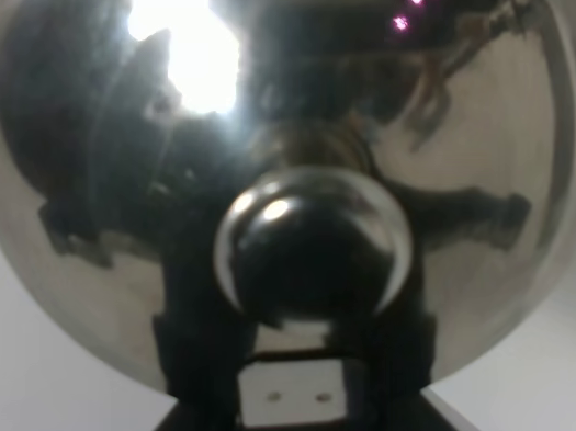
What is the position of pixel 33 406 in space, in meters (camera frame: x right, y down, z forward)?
(-0.123, 0.092, 0.327)

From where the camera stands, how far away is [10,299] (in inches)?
13.37

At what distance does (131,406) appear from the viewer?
34.0cm

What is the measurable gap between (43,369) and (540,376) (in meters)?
0.230

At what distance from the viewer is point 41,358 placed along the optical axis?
1.099ft

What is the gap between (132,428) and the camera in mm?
337

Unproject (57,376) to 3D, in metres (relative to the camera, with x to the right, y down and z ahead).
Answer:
(-0.115, 0.080, 0.335)

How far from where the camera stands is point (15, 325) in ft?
1.103

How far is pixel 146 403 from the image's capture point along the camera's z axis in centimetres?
34.3

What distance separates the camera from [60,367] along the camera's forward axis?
336mm

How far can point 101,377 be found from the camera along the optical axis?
13.41 inches

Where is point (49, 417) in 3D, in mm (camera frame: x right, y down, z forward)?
(-116, 98, 328)

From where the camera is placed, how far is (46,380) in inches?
13.10
